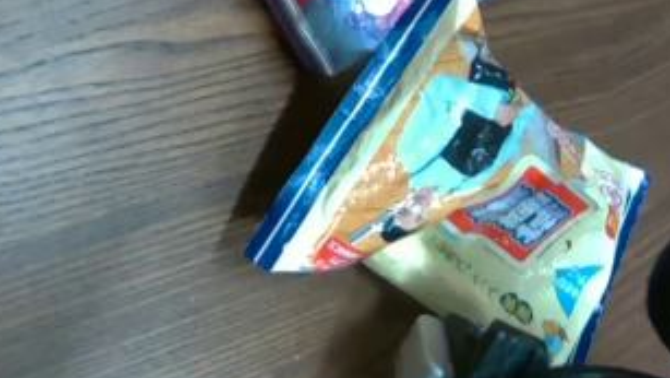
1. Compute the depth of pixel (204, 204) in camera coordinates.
30.5 cm
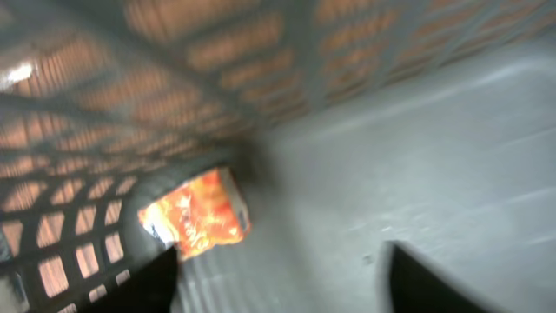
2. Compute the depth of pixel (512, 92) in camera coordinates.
18.4 cm
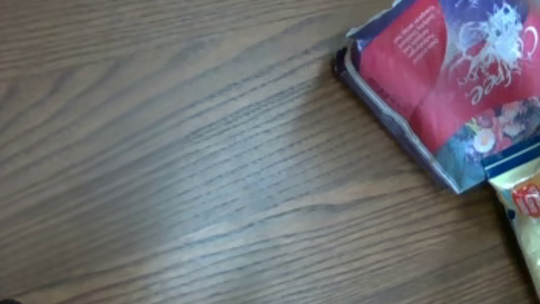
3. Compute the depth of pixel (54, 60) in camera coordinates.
31.4 cm
